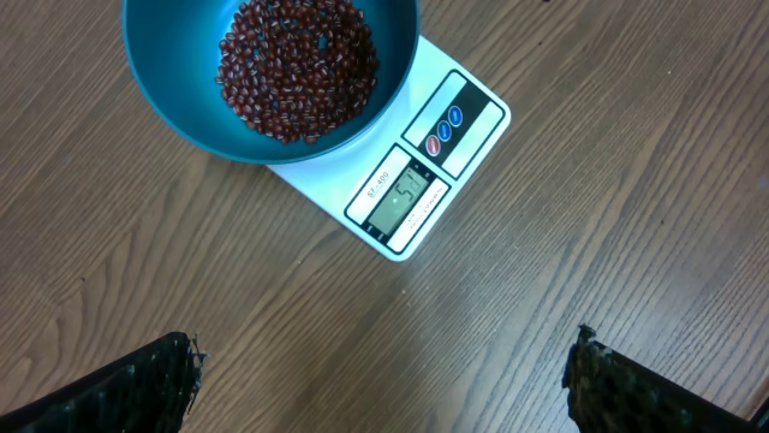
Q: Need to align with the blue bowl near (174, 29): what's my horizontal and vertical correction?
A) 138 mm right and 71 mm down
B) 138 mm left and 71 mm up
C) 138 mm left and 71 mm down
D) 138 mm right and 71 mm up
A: B
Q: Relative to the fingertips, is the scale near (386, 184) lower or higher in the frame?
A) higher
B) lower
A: A
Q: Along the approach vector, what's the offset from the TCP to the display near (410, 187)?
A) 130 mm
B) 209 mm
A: B
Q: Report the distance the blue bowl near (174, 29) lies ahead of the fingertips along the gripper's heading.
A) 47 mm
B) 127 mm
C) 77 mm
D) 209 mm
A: D
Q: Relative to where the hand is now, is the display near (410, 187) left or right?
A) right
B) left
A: A
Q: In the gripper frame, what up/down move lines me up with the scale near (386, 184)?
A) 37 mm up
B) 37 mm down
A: B
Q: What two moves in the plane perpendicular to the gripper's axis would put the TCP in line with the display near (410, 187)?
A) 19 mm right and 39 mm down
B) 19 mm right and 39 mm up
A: A
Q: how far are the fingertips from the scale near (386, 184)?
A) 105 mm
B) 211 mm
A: B
